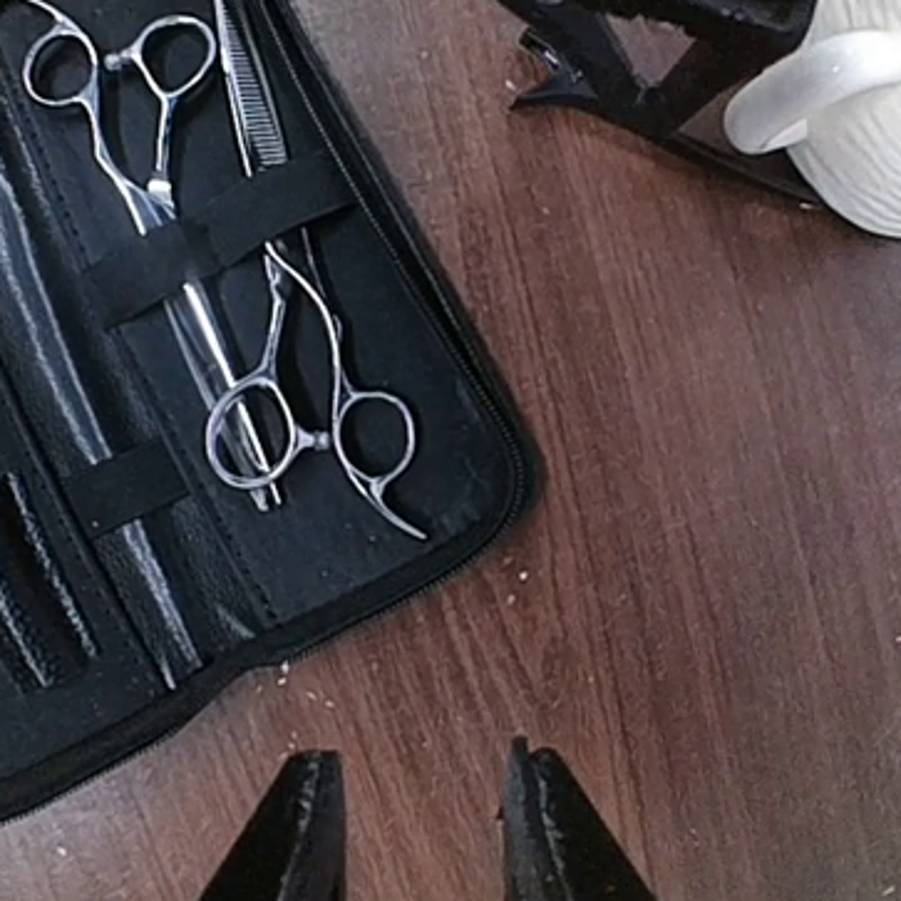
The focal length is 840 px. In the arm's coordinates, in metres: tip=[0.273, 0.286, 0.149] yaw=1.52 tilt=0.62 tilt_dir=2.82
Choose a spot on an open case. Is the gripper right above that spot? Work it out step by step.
Open case: pixel (438, 381)
Spot straight below the gripper: (338, 631)
Error right in the image: about 0.030 m
Error up in the image: about 0.068 m
Image right, in the arm's axes = (cos(yaw), sin(yaw)) = (cos(1.52), sin(1.52)) = (0.051, 0.999)
Image up, in the arm's axes = (-sin(yaw), cos(yaw)) = (-0.999, 0.051)
Move = error right * image right + error up * image up = 0.030 * (0.051, 0.999) + 0.068 * (-0.999, 0.051) = (-0.066, 0.033) m
Goal = tip + move = (0.273, 0.286) + (-0.066, 0.033) = (0.207, 0.319) m
Length of the move = sqrt((-0.066)^2 + 0.033^2) = 0.074 m
Lined up (within 0.02 m)? 0.074 >= 0.02, so no
